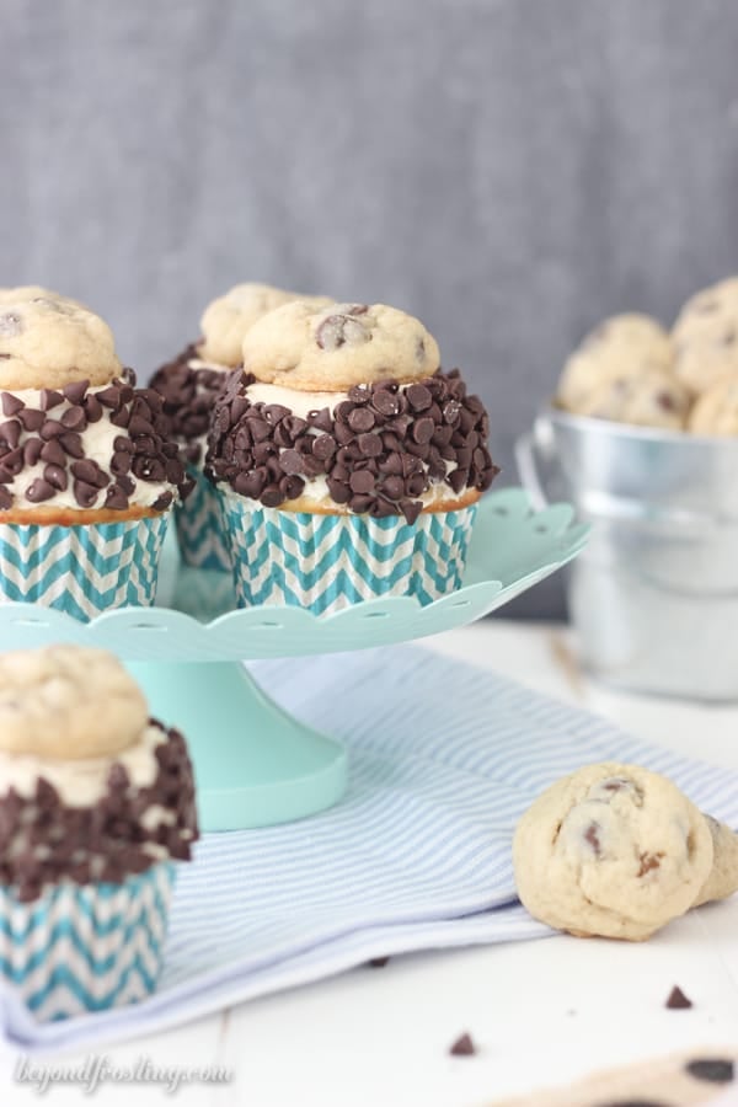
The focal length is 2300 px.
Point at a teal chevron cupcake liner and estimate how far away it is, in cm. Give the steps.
Location: (341, 556)
Edge pixels: (233, 554), (464, 556)
Size in the image = √((464 − 233)² + (556 − 554)²) = 231 px
Real size ≈ 6.5 cm
Depth = focal length × real size ÷ size in the image = 2300 × 6.5 ÷ 231 = 64.7 cm
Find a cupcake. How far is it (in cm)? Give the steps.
Location: (346, 459)
Edge pixels: (336, 304), (356, 602)
Size in the image = √((356 − 336)² + (602 − 304)²) = 299 px
Real size ≈ 8.2 cm
Depth = focal length × real size ÷ size in the image = 2300 × 8.2 ÷ 299 = 63.1 cm
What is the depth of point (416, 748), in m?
0.72
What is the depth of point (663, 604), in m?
0.80
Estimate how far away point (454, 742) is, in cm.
71.9
